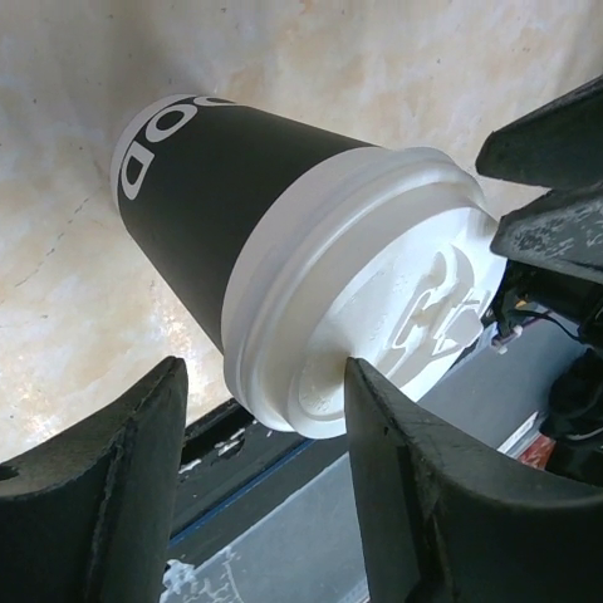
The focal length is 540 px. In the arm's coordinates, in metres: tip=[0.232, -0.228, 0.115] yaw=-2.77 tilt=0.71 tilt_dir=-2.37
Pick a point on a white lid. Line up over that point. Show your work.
White lid: at (363, 279)
Where the gripper would land: (263, 372)
Offset right in the image ≈ 0.011 m
Offset up in the image ≈ 0.036 m
Image right, in the arm's axes = (cos(yaw), sin(yaw)) = (cos(-2.77), sin(-2.77)) = (-0.932, -0.363)
Image up, in the arm's axes = (-sin(yaw), cos(yaw)) = (0.363, -0.932)
Move = offset right · image right + offset up · image up = 0.011 · (-0.932, -0.363) + 0.036 · (0.363, -0.932) = (0.003, -0.038) m
Target = tip + move = (0.232, -0.228) + (0.003, -0.038) = (0.235, -0.266) m
Distance to move = √(0.003² + (-0.038)²) = 0.038 m
Lined up before moving (within 0.02 m)? 0.038 ≥ 0.02, so no
